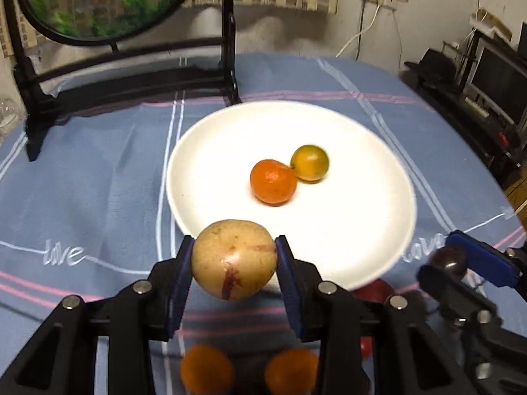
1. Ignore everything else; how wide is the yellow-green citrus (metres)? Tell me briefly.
About 0.040m.
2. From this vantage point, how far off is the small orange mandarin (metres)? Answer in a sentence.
I'd estimate 0.215m.
